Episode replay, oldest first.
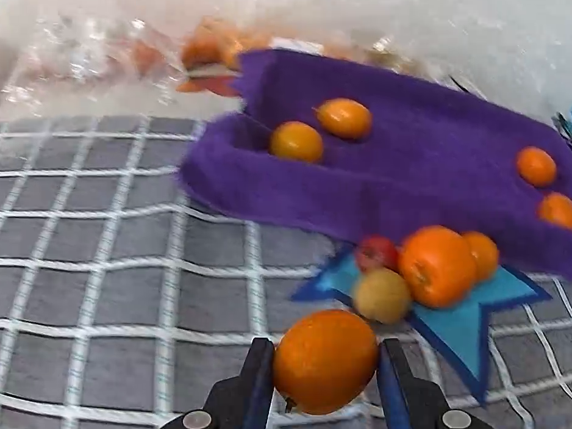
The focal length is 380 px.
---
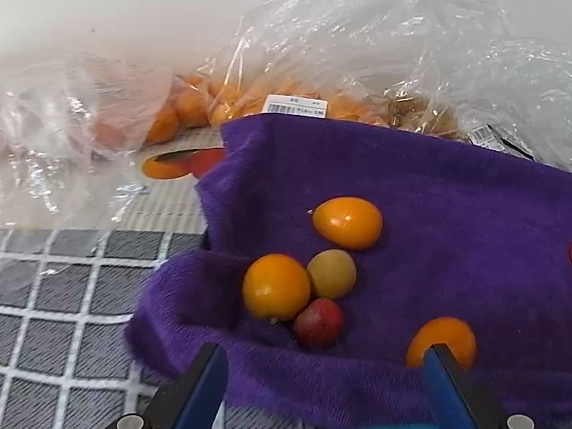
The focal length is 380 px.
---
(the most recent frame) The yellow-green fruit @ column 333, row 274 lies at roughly 192 mm from the camera.
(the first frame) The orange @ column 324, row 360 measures 33 mm across.
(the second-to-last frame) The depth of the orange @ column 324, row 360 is 100 mm.
